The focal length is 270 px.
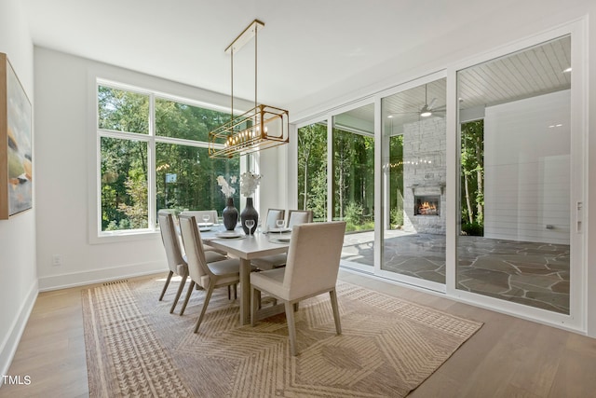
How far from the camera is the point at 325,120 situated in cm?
470

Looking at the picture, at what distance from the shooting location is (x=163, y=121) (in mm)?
4219

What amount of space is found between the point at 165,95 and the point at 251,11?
2.23 metres

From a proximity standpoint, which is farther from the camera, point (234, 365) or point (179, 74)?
point (179, 74)

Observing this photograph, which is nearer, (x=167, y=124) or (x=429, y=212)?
(x=429, y=212)

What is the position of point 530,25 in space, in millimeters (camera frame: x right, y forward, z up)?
(2075, 2434, 1547)

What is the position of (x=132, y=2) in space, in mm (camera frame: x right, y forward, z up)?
(-1506, 2482, 1790)

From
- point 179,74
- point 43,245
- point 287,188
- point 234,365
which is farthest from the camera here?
point 287,188

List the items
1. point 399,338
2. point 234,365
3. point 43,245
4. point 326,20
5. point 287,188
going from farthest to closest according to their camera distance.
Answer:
point 287,188 > point 43,245 > point 326,20 > point 399,338 > point 234,365

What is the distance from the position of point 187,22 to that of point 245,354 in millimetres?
3109

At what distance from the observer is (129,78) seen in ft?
12.5

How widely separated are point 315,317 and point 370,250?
175 centimetres

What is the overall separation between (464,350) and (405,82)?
293cm

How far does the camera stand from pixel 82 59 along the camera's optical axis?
3486 millimetres

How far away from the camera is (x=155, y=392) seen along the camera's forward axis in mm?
1552

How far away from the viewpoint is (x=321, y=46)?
3238 millimetres

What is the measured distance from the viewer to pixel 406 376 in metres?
1.70

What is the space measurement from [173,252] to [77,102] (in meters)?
2.48

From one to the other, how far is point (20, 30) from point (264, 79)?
2.66 m

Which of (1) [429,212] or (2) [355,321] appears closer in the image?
(2) [355,321]

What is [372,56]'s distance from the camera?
346 cm

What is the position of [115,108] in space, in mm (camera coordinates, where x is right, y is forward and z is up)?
(-2571, 3848, 1276)

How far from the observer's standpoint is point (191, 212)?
13.4ft
